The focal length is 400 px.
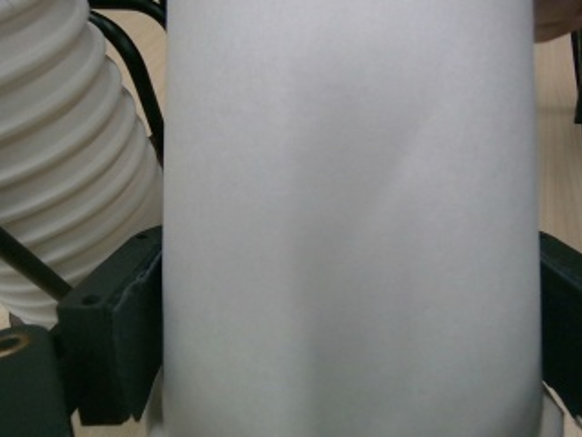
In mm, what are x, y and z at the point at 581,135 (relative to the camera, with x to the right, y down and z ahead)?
(213, -61, 283)

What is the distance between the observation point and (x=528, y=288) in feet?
0.180

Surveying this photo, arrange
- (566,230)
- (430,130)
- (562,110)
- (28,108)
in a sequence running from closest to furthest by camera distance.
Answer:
(430,130), (28,108), (566,230), (562,110)

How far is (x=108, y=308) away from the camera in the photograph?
0.058 meters

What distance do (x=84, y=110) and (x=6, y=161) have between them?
0.026 m

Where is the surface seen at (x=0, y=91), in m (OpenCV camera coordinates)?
(-0.074, -0.032, 0.102)

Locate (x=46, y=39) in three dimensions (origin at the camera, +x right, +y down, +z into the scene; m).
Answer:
(-0.065, -0.048, 0.106)

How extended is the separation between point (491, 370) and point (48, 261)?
14.0 cm

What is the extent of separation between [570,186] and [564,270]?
0.237 metres

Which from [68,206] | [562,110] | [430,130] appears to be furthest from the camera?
[562,110]

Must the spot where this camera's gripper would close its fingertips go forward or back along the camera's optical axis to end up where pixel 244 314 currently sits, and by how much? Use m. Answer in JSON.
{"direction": "back", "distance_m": 0.061}

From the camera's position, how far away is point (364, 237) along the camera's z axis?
48mm

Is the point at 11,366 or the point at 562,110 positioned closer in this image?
the point at 11,366

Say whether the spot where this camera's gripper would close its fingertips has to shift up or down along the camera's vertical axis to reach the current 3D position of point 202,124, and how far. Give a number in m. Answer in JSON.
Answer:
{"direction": "up", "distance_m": 0.021}

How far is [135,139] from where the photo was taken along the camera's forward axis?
152 millimetres

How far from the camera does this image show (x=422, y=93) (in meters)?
0.048

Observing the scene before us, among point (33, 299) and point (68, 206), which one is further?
point (33, 299)

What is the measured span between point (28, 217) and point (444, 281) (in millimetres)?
127

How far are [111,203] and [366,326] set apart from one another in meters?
0.122

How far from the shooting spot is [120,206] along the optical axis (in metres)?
0.148

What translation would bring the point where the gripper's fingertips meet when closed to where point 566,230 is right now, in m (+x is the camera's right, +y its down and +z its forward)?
(0.152, -0.001, 0.117)

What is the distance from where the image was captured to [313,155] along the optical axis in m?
0.049

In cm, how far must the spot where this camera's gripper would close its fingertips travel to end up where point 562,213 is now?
19.9

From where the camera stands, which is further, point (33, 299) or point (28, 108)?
point (33, 299)

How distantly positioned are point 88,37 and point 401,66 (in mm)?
117

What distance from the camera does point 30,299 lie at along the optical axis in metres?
0.153

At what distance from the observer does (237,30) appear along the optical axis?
5.1 cm
